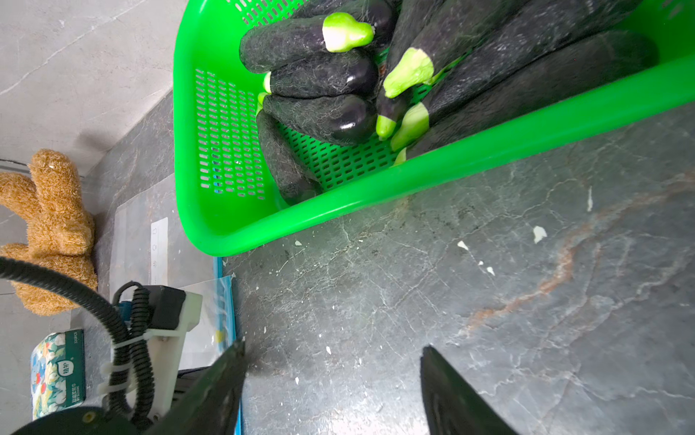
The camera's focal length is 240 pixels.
[INFO] claw alignment to the eggplants near 319,112: left 1.5cm, up 6.9cm
